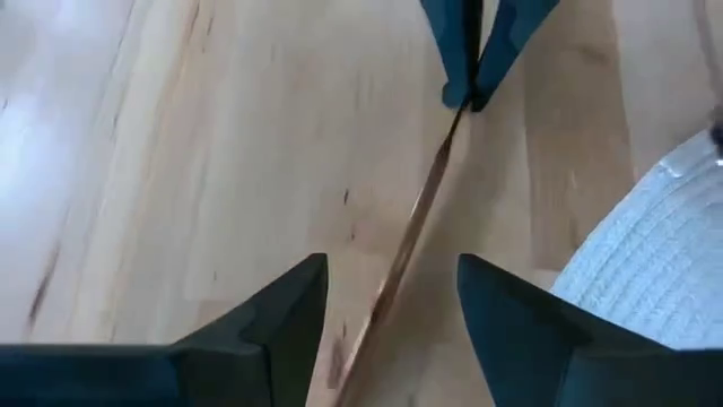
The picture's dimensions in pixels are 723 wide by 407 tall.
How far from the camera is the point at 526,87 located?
160 mm

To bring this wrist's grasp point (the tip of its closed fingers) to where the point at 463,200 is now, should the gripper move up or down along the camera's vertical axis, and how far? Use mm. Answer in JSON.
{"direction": "up", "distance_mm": 22}

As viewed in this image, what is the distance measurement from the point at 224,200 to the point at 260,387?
0.111 m

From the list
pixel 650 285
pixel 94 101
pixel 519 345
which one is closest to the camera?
pixel 519 345

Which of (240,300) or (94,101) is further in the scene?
(94,101)

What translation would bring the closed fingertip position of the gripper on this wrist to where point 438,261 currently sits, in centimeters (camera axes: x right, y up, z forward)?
(1.8, -0.2, 3.0)

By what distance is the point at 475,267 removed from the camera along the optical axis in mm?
96

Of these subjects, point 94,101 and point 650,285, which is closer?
point 650,285

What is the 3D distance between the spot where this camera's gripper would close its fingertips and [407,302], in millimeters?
32

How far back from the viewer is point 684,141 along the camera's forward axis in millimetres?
151

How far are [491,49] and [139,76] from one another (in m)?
0.152

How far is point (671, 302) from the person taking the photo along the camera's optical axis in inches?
5.13

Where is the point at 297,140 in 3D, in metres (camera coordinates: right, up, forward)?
(-0.028, 0.028, 0.155)

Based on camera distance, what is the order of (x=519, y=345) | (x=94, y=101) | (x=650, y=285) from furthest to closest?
1. (x=94, y=101)
2. (x=650, y=285)
3. (x=519, y=345)

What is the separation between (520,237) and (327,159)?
3.27 inches

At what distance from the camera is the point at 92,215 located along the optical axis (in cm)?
14.6

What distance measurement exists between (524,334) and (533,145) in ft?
0.340

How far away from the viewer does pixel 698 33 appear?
6.57 inches

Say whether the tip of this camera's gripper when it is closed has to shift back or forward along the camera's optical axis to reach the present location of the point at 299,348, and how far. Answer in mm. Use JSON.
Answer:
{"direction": "back", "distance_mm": 43}

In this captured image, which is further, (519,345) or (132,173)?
(132,173)

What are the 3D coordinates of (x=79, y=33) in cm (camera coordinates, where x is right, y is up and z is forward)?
(-13.5, 8.2, 17.1)

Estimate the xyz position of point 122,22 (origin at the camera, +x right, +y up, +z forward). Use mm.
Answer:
(-116, 89, 173)

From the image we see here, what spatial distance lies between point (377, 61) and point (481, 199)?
0.077 m

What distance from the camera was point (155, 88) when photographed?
0.533ft

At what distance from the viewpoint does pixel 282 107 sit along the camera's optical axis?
6.26 inches

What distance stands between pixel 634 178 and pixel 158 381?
174 mm

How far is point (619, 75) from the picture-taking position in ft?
0.530
